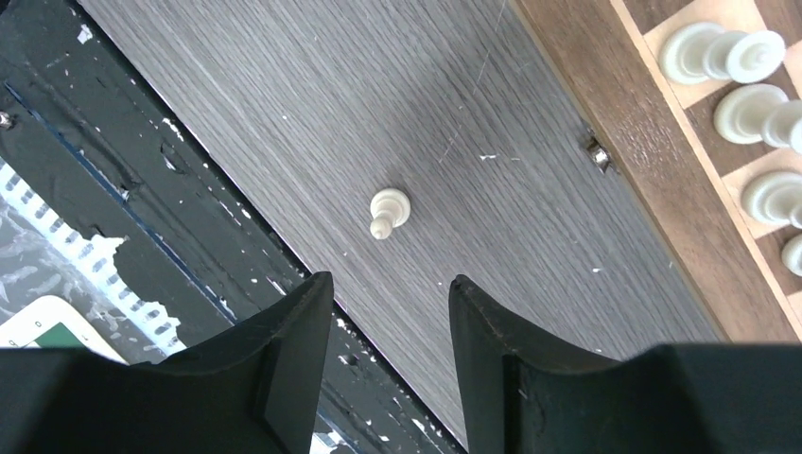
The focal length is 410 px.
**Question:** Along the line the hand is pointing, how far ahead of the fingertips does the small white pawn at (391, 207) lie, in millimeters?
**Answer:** Roughly 53 millimeters.

